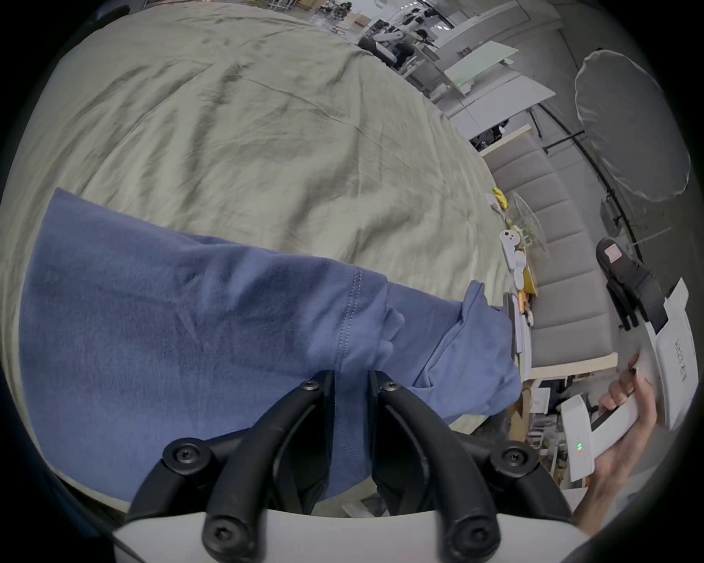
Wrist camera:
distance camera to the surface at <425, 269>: 8.5 in.
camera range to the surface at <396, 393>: 3.2 in.
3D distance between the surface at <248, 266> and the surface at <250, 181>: 2.6 in.
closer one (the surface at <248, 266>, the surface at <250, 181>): The surface at <248, 266>.
